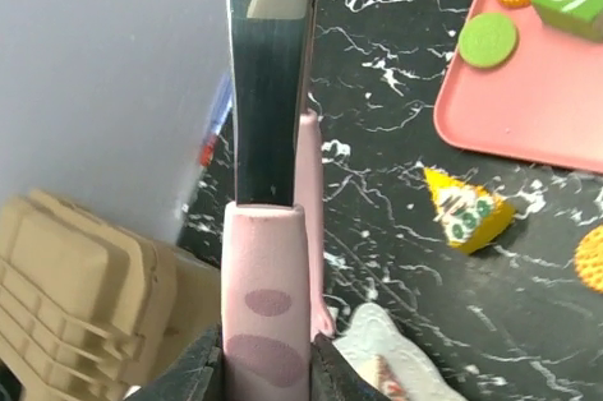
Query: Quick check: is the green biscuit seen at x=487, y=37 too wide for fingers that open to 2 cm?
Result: yep
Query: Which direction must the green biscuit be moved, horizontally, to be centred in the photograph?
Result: left
